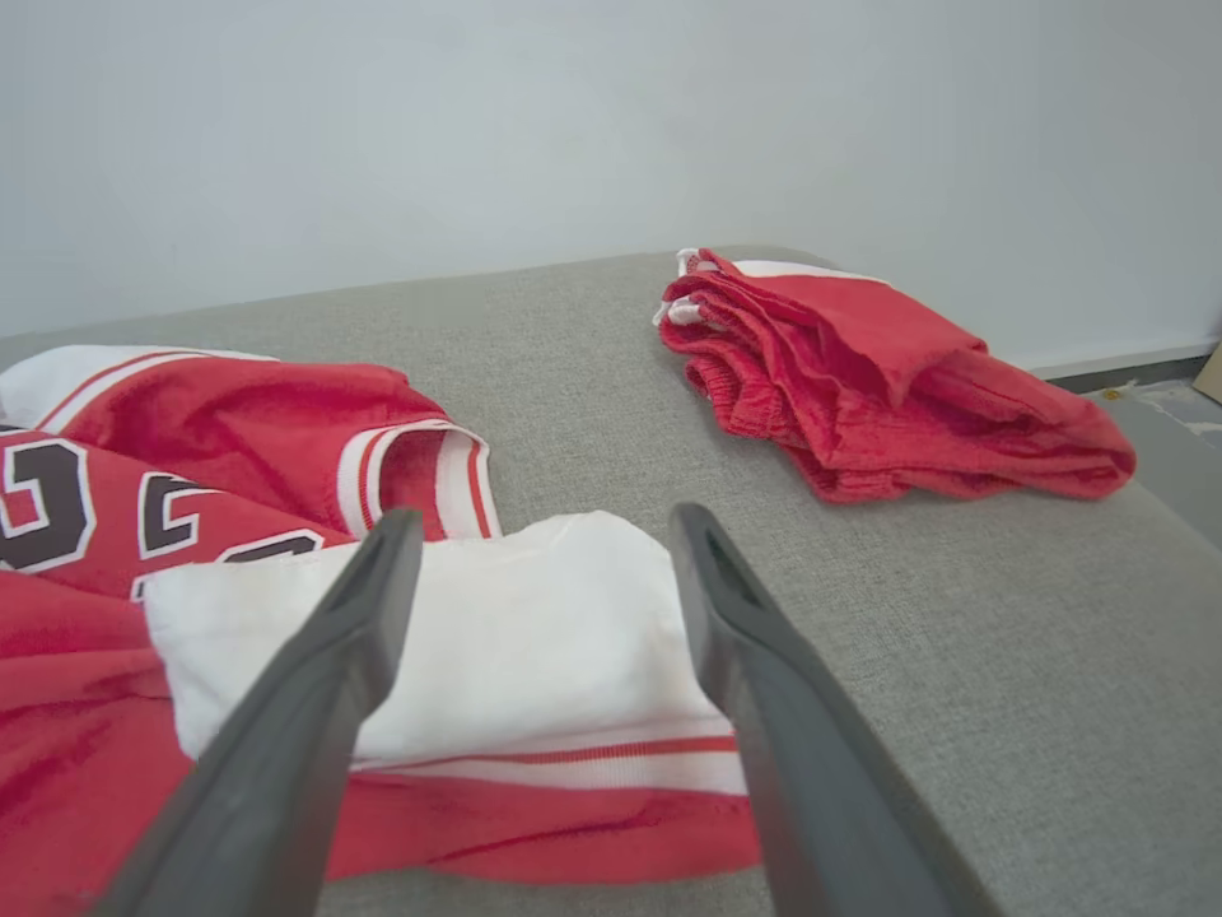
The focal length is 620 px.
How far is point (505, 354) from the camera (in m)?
0.329
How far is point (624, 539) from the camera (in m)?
0.174
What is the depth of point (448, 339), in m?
0.343
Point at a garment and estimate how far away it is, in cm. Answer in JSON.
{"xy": [839, 373], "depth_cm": 23.6}
